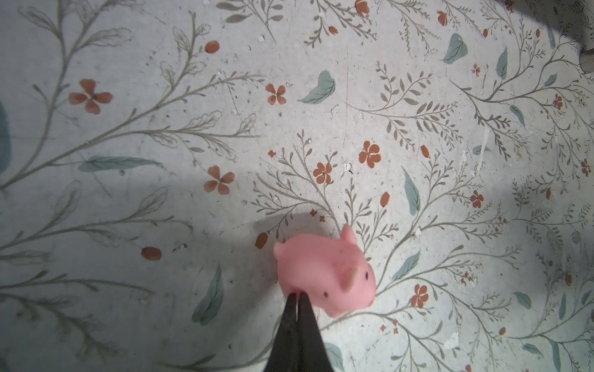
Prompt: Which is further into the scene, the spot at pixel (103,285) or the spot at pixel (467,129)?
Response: spot at pixel (467,129)

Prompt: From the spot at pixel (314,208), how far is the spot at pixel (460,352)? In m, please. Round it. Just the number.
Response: 0.15

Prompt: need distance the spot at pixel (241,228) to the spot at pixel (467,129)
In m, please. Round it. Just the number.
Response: 0.19

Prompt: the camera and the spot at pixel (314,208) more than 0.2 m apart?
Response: no

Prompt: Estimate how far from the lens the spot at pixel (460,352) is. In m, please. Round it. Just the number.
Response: 0.15

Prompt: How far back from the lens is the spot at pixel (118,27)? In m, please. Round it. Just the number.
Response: 0.10

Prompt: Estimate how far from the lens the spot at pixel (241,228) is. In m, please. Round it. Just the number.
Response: 0.11

